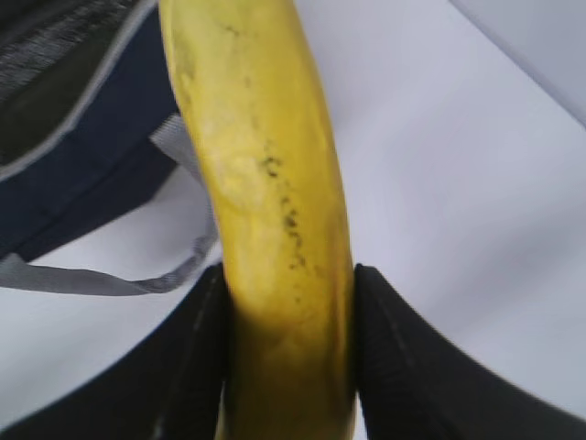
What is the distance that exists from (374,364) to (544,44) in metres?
0.382

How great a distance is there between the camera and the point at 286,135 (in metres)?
0.095

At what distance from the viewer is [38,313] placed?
38.2 centimetres

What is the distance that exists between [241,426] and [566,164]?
0.354m

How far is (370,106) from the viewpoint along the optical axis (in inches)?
15.65

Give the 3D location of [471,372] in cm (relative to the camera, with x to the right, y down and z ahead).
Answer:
(2.8, 2.7, 7.2)

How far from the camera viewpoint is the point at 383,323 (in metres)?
0.089

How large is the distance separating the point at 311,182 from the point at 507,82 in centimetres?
35.6

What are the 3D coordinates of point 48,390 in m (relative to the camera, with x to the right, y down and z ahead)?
(-0.198, 0.150, 0.363)

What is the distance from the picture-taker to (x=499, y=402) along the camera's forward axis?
0.063m

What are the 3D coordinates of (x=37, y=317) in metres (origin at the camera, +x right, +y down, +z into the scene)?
(-0.216, 0.096, 0.381)

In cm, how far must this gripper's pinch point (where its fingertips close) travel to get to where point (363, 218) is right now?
25.5

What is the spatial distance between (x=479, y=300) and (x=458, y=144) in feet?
0.418

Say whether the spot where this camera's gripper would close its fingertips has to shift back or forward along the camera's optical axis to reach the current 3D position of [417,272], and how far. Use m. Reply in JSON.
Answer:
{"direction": "forward", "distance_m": 0.229}

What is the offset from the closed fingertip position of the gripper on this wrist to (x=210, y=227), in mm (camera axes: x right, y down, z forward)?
(-71, -5, 261)

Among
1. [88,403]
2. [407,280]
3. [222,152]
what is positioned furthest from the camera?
[407,280]

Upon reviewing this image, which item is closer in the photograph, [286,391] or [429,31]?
[286,391]

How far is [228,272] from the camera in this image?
0.332 feet

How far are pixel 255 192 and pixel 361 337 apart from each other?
43 millimetres

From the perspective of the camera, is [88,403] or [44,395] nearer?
[88,403]

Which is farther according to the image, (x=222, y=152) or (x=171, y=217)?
(x=171, y=217)

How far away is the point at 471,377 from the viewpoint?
0.071 metres

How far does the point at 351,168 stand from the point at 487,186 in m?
0.110

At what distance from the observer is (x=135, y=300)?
1.227 feet

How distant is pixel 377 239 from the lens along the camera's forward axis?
14.27 inches

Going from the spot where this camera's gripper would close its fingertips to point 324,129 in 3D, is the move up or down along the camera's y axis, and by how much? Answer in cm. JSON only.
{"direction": "up", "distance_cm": 4.2}

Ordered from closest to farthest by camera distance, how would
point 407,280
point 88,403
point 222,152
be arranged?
point 88,403, point 222,152, point 407,280
